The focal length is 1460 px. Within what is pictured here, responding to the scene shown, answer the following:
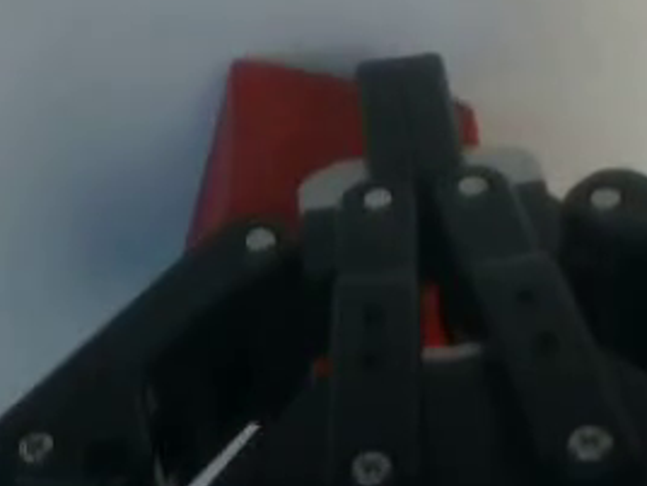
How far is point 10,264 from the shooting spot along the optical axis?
0.321 metres

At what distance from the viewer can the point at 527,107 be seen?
0.301 m

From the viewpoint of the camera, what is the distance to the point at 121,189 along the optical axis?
310mm

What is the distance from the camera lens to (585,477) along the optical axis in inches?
5.29

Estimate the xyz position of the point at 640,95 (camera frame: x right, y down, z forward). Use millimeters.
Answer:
(63, -29, 300)

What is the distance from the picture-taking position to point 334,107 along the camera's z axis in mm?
293

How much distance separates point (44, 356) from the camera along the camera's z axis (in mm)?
336

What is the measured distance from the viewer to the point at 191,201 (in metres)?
0.312

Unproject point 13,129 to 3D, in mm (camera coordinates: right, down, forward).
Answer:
(-64, -23, 301)

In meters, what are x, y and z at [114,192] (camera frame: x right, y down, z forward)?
(-0.044, -0.011, 0.310)

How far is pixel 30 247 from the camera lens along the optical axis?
318 millimetres

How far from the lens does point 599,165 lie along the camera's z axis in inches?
12.21
